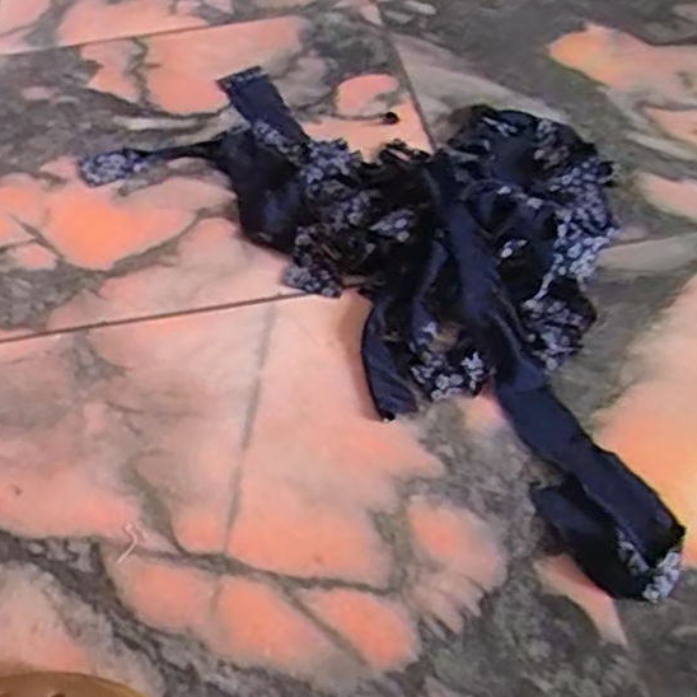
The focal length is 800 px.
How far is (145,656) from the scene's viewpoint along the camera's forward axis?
1.312 ft

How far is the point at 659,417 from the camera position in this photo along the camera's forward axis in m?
0.472

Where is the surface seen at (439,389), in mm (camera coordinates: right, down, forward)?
(56, 25, 493)

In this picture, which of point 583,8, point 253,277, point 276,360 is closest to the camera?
point 276,360

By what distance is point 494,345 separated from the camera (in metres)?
0.505

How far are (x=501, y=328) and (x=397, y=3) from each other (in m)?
0.453

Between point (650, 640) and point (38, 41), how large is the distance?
2.519ft

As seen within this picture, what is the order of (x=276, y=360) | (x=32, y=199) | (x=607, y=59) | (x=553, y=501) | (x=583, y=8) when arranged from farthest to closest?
(x=583, y=8)
(x=607, y=59)
(x=32, y=199)
(x=276, y=360)
(x=553, y=501)

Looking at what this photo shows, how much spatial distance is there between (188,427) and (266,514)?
0.080 metres

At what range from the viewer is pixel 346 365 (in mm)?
514

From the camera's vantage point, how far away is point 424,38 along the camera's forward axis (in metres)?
0.770

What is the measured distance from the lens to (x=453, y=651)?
39.2 centimetres

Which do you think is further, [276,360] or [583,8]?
[583,8]

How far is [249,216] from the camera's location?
0.605 metres

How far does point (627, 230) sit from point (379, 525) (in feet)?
0.940

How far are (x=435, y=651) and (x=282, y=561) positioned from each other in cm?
9.2

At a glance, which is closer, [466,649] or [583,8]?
[466,649]

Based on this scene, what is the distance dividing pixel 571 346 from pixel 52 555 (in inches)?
13.00

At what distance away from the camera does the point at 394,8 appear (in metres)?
0.803

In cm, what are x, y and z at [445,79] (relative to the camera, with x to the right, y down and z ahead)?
(8.7, -24.1, 72.0)

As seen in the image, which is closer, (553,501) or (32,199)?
(553,501)

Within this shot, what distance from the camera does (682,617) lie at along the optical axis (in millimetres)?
397

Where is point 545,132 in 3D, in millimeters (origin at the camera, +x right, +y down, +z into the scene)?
(158, -173, 646)
